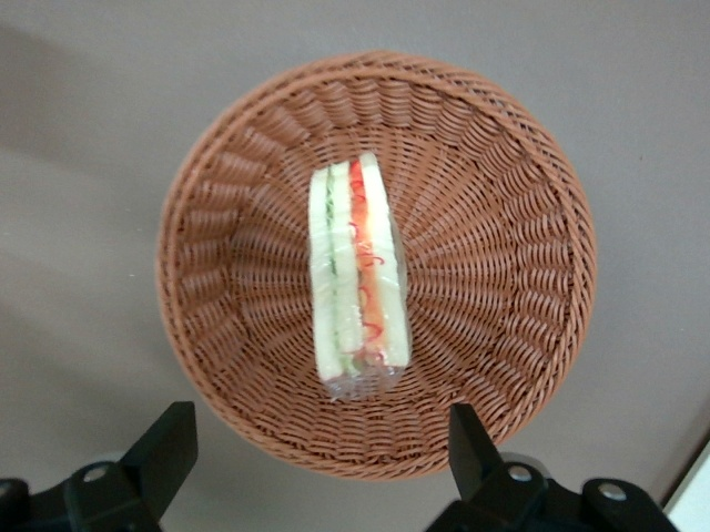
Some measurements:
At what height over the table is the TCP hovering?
7.3 inches
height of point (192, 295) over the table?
1.5 inches
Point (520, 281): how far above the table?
0.7 inches
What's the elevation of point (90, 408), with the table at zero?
0.0 inches
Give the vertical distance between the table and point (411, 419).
0.9 inches
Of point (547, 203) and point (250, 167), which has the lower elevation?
point (250, 167)
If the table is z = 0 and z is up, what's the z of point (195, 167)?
2.2 inches
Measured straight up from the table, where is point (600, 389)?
0.0 inches
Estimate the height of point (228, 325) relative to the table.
0.7 inches
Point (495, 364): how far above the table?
0.8 inches
